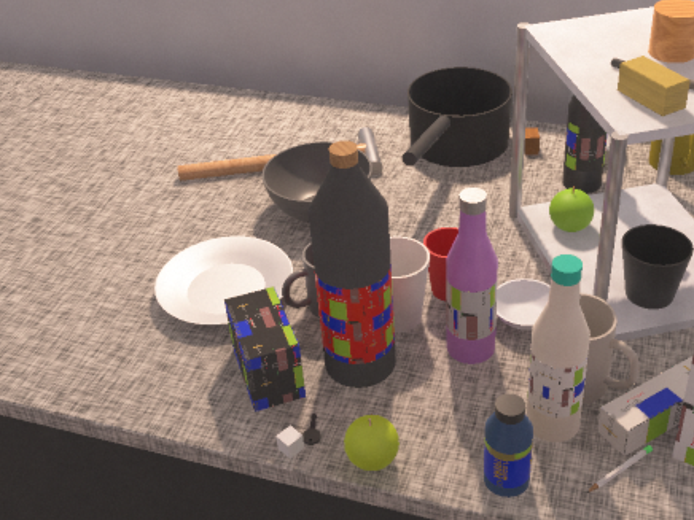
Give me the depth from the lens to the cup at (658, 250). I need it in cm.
119.8 centimetres

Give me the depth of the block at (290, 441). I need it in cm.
104.1 centimetres

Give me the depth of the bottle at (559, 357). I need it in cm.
96.0 centimetres

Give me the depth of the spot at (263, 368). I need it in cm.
107.0 centimetres

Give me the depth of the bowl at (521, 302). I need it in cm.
121.9 centimetres

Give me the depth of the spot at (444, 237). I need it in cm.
123.6 centimetres

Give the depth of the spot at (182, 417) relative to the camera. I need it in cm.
110.9 centimetres

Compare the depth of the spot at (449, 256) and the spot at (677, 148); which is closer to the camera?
The spot at (449, 256)

